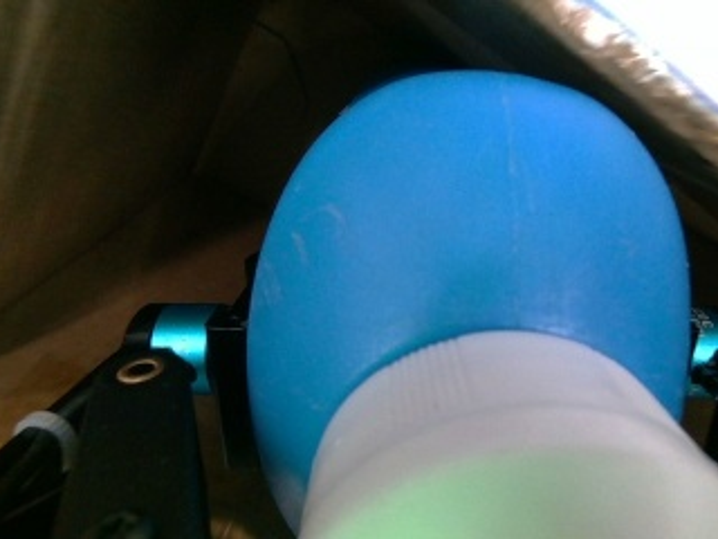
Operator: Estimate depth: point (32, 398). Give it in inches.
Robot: 3.5
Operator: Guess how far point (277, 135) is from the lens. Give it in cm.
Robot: 21.1
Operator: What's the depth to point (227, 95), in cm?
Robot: 20.5
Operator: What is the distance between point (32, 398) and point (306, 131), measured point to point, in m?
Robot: 0.151
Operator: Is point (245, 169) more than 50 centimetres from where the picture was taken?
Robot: no
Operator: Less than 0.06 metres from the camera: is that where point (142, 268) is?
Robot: no
